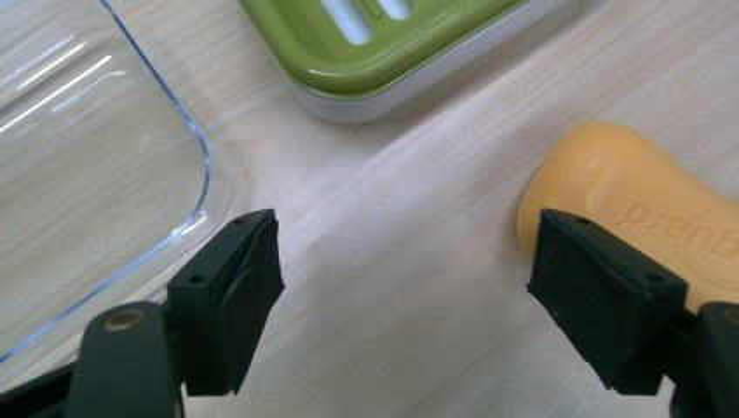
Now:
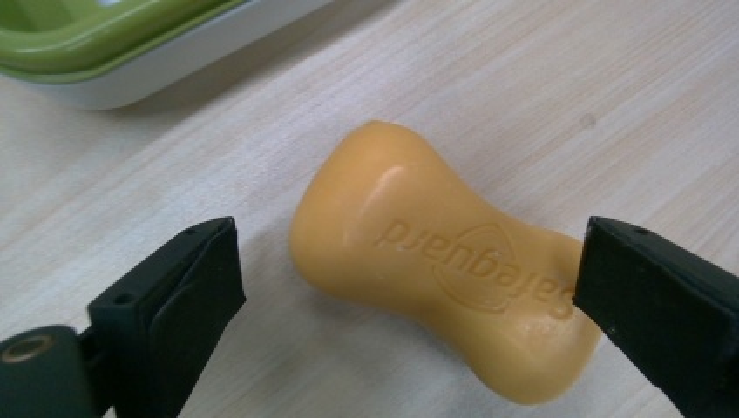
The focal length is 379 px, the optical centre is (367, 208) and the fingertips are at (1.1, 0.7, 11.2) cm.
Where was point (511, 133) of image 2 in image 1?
[706, 128]
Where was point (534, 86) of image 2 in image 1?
[727, 81]
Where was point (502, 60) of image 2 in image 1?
[691, 59]
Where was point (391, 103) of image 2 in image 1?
[583, 107]
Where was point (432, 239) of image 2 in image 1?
[672, 220]
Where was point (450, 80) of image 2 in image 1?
[639, 83]
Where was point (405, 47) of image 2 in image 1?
[593, 56]
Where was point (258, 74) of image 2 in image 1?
[465, 89]
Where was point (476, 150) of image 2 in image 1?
[671, 146]
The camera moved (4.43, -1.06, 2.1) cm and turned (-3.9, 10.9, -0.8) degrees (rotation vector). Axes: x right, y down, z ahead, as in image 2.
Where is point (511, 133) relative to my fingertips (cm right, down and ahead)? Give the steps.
Same point in image 1: (706, 128)
Lens distortion: small
Without the rotation = (706, 128) rotated by (3.9, -10.9, 0.8) degrees = (599, 117)
Parallax in x = 599 − 511 = 88 px
Pixels from centre = 599 − 367 = 232 px
Depth = (focal length × move right − pixels from centre × move ahead) / parallax = (379 × 4.43 − 232 × 2.1) / 88 = (1678.97 − 487.2) / 88 = 1191.77 / 88 = 13.5 cm
Right of the camera = (x − centre x) × depth / focal length = (511 − 367) × 13.5 / 379 = 5.1 cm
Down from the camera = (y − centre y) × depth / focal length = (133 − 208) × 13.5 / 379 = -2.7 cm
Offset = (right, down, depth) − fingertips = (5.1, -2.7, 13.5) − (1.1, 0.7, 11.2) = (4.0, -3.4, 2.3) cm
Between the fingers? no
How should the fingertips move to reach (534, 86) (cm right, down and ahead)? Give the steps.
Same point in image 1: (727, 81)
Lens distortion: small
Without the rotation = (727, 81) rotated by (3.9, -10.9, 0.8) degrees = (617, 76)
Parallax in x = 617 − 534 = 83 px
Pixels from centre = 617 − 367 = 250 px
Depth = (focal length × move right − pixels from centre × move ahead) / parallax = (379 × 4.43 − 250 × 2.1) / 83 = (1678.97 − 525) / 83 = 1153.97 / 83 = 13.9 cm
Right of the camera = (x − centre x) × depth / focal length = (534 − 367) × 13.9 / 379 = 6.1 cm
Down from the camera = (y − centre y) × depth / focal length = (86 − 208) × 13.9 / 379 = -4.5 cm
Offset = (right, down, depth) − fingertips = (6.1, -4.5, 13.9) − (1.1, 0.7, 11.2) = (5.0, -5.2, 2.7) cm
Between the fingers? no
